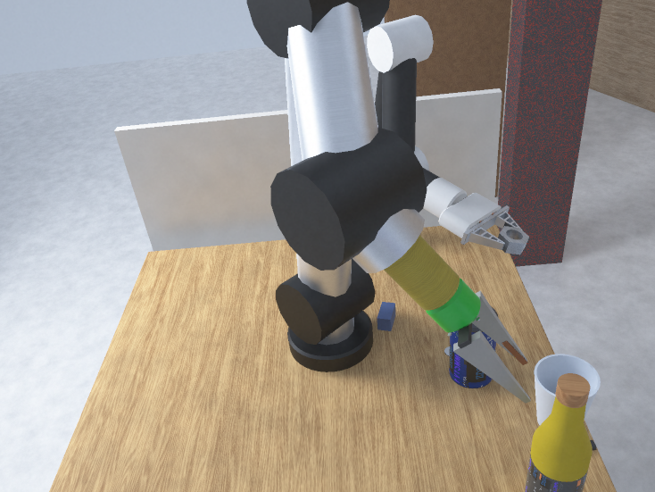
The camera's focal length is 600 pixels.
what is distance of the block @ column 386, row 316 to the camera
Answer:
By my estimate, the block @ column 386, row 316 is 100.3 centimetres from the camera.
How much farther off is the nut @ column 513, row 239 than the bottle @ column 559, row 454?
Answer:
Along the optical axis, the nut @ column 513, row 239 is offset behind the bottle @ column 559, row 454 by 24.2 centimetres.
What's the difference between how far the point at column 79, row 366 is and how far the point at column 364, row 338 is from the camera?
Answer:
The depth gap between the point at column 364, row 338 and the farther point at column 79, row 366 is 110.0 centimetres.
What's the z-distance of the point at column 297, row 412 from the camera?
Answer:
Measured from the camera, the point at column 297, row 412 is 88.7 centimetres away.
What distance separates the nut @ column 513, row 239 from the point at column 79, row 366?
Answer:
Going straight from the nut @ column 513, row 239 to the point at column 79, row 366 covers 169.2 centimetres.
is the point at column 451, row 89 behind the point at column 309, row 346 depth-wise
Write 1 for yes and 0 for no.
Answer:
1
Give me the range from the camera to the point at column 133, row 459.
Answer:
From where the picture was taken, the point at column 133, row 459 is about 84.6 centimetres away.
